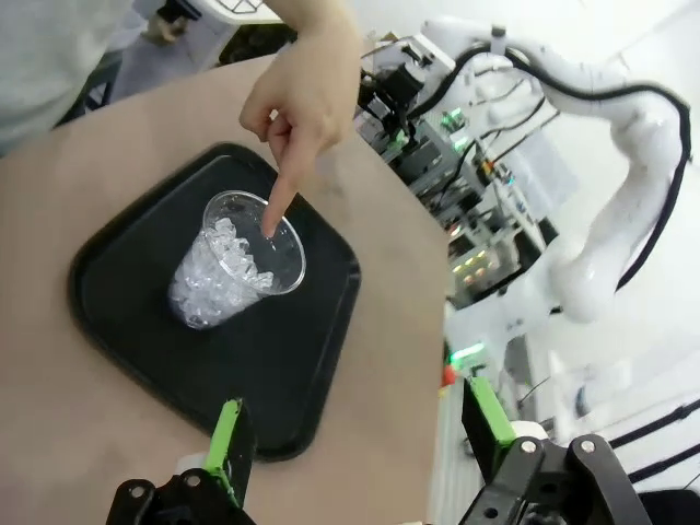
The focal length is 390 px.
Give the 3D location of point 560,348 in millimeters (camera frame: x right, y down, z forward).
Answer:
(1582, 498, 2800)

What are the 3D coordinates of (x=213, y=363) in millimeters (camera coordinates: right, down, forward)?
(-130, 70, 332)

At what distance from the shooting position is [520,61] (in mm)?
559

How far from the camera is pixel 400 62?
557 millimetres

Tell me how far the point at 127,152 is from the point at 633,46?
170.31 inches

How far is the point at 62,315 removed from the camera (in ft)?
0.807

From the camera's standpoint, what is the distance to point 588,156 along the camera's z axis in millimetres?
3454

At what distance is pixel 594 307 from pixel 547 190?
1759 mm

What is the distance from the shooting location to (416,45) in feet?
1.716

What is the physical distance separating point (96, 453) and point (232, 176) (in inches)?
13.83

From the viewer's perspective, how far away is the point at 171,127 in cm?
41.9

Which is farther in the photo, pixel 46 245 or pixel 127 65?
pixel 127 65

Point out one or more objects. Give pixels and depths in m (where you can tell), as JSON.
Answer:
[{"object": "cable-laden cart", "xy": [481, 219]}, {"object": "iced cup", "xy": [235, 275], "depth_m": 0.269}]

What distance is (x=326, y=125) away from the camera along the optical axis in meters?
0.270

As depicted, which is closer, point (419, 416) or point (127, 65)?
point (419, 416)

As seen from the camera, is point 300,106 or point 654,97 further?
point 654,97

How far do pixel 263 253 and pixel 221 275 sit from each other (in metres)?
0.061

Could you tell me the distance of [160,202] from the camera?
14.28 inches
